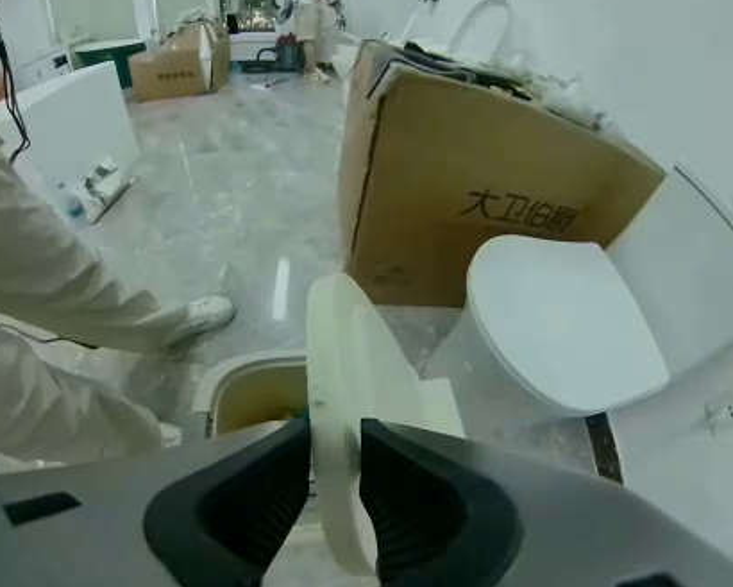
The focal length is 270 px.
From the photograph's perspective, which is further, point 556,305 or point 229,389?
point 556,305

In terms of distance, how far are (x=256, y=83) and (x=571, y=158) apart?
2.910 metres

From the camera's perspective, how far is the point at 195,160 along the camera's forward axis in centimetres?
117.1

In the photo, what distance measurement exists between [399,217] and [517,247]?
25.2 centimetres

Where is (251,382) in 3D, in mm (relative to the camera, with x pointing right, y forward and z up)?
(-139, 303, -109)

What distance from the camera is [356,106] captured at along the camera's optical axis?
56.9cm

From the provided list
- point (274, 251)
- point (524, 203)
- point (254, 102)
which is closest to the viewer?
point (524, 203)

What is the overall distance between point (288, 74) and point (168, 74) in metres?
1.370

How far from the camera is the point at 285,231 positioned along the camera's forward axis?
0.965 m

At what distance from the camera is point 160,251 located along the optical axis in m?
0.803

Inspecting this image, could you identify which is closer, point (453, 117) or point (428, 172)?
point (453, 117)

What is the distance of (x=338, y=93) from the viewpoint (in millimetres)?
2153

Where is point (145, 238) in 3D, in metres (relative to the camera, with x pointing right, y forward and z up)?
(-0.833, 0.820, 0.208)

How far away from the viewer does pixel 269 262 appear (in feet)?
2.848

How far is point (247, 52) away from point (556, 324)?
4181 mm

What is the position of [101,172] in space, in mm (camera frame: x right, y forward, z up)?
(-1179, 817, 549)

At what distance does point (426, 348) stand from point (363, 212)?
0.452 metres

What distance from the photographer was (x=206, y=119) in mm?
1509

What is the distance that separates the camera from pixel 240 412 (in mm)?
312

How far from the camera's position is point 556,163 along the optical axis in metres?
0.490

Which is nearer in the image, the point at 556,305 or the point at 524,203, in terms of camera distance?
the point at 556,305

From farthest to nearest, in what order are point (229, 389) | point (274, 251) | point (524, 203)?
point (274, 251), point (524, 203), point (229, 389)

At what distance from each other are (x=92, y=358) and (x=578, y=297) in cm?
119.6
